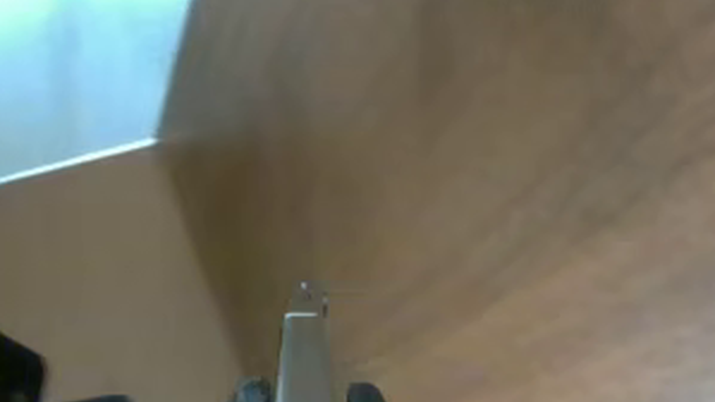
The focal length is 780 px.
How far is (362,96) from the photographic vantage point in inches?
21.96

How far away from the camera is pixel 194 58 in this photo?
0.84 m

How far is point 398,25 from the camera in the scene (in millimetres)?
495

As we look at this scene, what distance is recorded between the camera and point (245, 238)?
2.778ft

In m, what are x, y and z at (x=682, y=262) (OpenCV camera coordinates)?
(0.145, 0.027, 0.356)

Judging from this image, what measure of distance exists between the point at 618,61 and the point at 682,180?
60mm

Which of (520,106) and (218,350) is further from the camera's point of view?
(218,350)

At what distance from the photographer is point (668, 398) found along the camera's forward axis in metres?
0.39

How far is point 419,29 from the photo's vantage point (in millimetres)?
477

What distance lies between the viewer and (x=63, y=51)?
2.572ft

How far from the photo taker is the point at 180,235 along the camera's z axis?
101.9 cm

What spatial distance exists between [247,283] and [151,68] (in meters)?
0.27

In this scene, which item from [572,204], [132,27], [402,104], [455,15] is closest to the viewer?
[572,204]

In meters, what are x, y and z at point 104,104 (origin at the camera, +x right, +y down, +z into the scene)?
(-0.304, -0.116, 0.913)

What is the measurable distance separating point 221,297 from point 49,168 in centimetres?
28.5

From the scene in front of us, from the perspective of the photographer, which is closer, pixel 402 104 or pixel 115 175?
pixel 402 104

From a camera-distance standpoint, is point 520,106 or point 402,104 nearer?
point 520,106

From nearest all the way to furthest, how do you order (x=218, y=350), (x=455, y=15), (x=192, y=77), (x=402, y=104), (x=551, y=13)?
(x=551, y=13) < (x=455, y=15) < (x=402, y=104) < (x=192, y=77) < (x=218, y=350)

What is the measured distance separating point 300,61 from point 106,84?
0.35 m

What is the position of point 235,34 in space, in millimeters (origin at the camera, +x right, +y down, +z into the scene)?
(-116, -158, 723)

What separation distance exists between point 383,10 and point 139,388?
0.61m

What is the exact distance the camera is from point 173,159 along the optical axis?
1.00 meters

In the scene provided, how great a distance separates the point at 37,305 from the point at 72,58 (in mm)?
313
